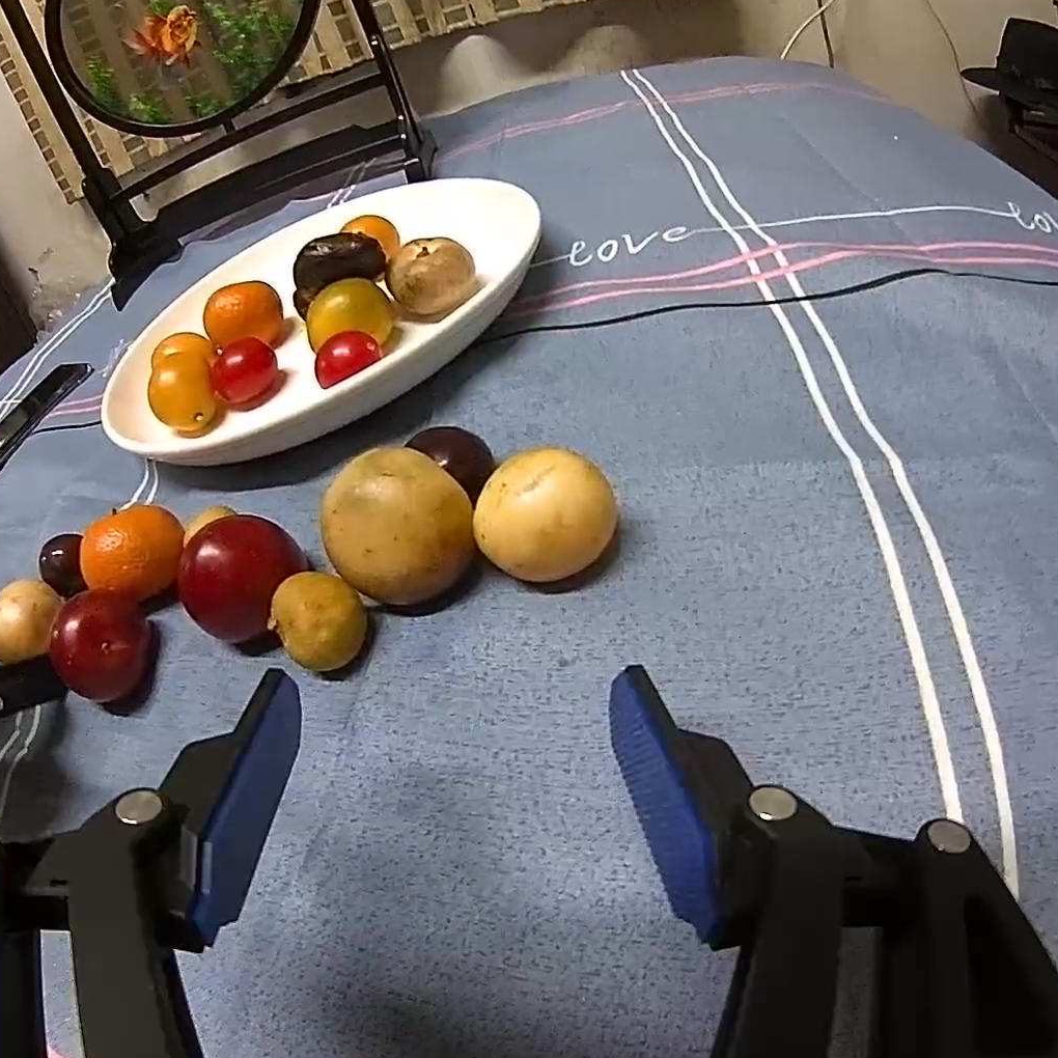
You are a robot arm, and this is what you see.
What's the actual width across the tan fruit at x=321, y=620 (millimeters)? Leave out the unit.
29

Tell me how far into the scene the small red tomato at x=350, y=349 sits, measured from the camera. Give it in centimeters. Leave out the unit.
25.2

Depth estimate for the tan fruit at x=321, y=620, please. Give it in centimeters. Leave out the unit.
17.0

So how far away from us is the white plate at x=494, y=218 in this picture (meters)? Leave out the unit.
0.325

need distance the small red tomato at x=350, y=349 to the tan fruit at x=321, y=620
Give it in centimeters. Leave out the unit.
12.8

